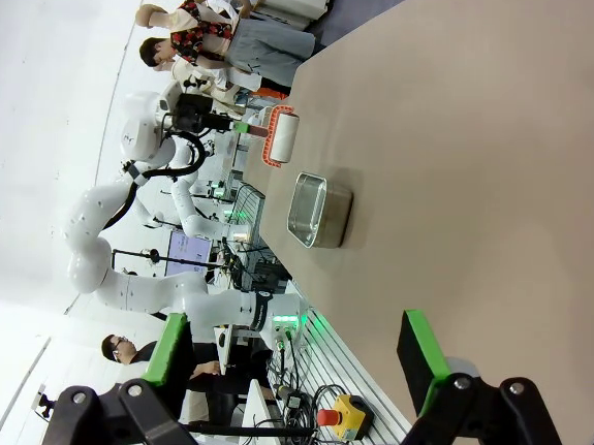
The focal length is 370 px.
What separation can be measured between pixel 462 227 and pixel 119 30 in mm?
4957

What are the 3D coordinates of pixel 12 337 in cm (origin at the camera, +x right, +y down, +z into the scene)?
(-310.0, 124.3, 310.6)

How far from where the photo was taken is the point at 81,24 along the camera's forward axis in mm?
3707

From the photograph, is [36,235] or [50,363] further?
[36,235]

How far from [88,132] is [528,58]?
461.0 cm

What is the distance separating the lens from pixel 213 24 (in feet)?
6.52

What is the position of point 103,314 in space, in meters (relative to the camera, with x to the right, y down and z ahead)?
(-2.358, 1.117, 4.062)

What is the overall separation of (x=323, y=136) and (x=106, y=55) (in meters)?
4.34

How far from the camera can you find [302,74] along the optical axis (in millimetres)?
1137

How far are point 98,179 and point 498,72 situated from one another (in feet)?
14.69

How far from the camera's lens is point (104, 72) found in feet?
12.87

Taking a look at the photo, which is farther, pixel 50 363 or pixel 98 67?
pixel 98 67

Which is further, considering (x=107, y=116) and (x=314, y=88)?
(x=107, y=116)

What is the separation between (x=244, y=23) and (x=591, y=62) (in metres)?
2.26

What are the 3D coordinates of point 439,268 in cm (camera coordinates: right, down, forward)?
(16.3, 5.3, 40.5)

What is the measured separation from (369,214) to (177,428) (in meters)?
0.53

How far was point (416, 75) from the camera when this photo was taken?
0.51 meters

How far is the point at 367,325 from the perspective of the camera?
524mm

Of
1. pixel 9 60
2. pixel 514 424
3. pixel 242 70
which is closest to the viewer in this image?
pixel 514 424

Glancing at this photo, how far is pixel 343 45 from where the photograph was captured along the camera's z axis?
82.9 cm

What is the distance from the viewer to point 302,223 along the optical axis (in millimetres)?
799

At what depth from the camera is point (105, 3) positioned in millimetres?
3807

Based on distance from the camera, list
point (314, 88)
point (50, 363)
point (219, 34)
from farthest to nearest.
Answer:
point (50, 363) > point (219, 34) > point (314, 88)
